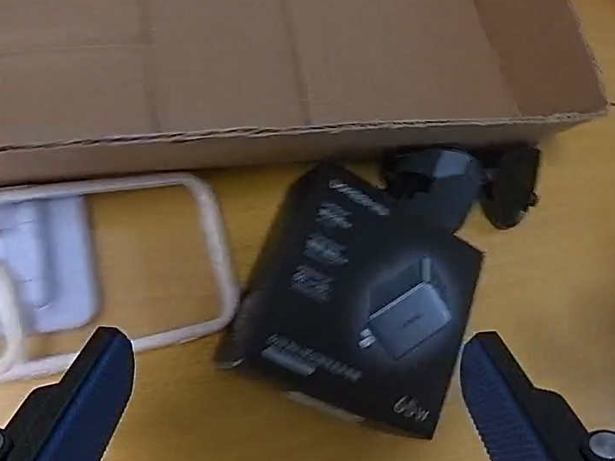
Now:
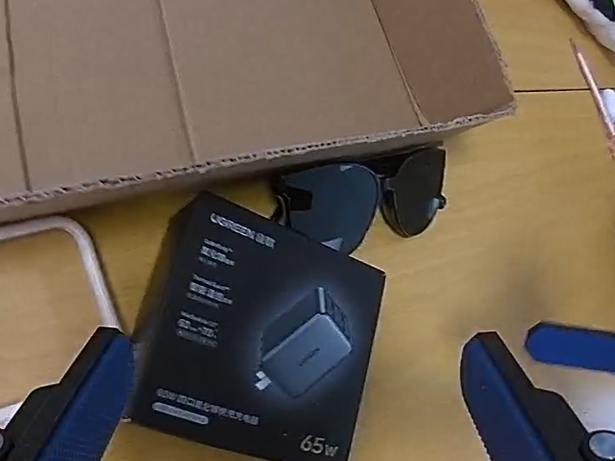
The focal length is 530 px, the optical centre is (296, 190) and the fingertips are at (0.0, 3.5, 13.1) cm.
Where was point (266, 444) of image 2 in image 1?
[362, 403]
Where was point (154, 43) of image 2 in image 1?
[275, 23]
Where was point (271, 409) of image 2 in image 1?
[372, 367]
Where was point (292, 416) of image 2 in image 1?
[391, 377]
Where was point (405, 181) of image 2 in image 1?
[504, 174]
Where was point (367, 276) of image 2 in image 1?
[467, 254]
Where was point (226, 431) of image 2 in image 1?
[327, 386]
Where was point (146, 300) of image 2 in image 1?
[261, 257]
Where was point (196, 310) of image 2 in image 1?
[312, 266]
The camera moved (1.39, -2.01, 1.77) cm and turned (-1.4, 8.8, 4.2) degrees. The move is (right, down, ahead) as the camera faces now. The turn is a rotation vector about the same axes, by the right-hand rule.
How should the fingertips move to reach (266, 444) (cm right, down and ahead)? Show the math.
Match in image 1: (362, 403)
Lens distortion: too large to triangulate
Depth ~ 18.7 cm
Right of the camera ~ -1.2 cm
Down from the camera ~ 9.8 cm
Offset = (right, down, depth) - fingertips = (-1.2, 9.8, 18.7) - (0.0, 3.5, 13.1) = (-1.2, 6.3, 5.6) cm
Would the fingertips close on that exact spot? no
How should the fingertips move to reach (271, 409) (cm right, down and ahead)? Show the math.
Match in image 1: (372, 367)
Lens distortion: too large to triangulate
Depth ~ 19.2 cm
Right of the camera ~ -1.0 cm
Down from the camera ~ 8.5 cm
Offset = (right, down, depth) - fingertips = (-1.0, 8.5, 19.2) - (0.0, 3.5, 13.1) = (-1.0, 5.0, 6.1) cm
Would the fingertips close on that exact spot? no
